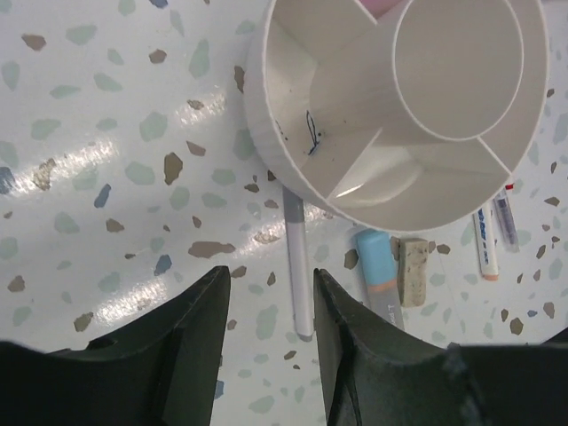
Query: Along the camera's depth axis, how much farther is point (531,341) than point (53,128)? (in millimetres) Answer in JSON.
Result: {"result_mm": 129}
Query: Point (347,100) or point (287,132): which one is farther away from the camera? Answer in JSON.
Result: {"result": "point (287,132)"}
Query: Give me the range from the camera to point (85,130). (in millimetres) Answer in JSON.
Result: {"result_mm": 207}
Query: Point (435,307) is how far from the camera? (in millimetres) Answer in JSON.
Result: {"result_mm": 296}
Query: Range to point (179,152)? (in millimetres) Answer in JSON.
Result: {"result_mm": 223}
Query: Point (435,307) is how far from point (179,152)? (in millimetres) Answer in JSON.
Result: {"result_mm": 241}
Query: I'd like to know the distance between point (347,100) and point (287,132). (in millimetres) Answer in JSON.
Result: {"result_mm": 56}
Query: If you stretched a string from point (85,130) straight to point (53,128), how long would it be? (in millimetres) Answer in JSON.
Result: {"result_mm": 17}
